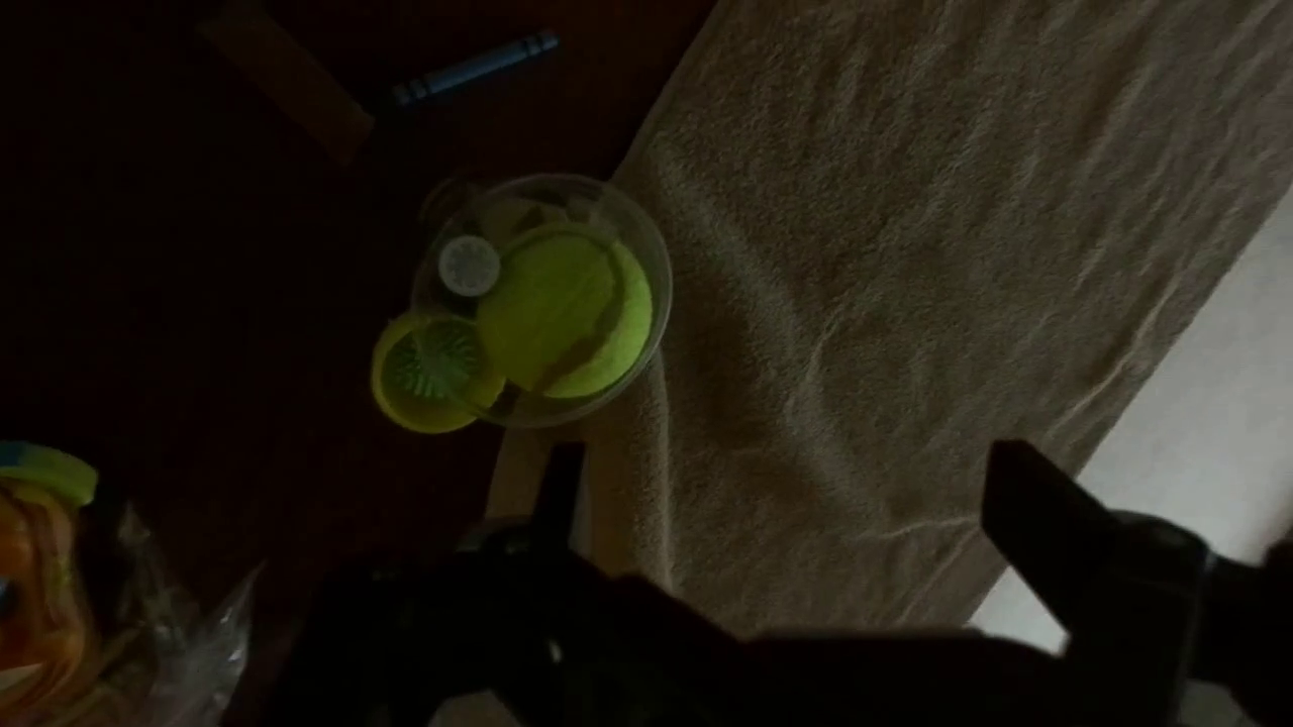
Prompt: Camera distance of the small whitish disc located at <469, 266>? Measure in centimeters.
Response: Roughly 23.4 centimeters.

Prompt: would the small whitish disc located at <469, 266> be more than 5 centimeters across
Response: No

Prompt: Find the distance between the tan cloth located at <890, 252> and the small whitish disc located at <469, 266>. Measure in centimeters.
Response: Somewhere around 30.9 centimeters.

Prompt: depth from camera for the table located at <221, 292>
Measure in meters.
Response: The depth is 0.316 meters.

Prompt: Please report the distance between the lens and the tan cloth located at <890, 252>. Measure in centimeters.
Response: 46.1 centimeters.

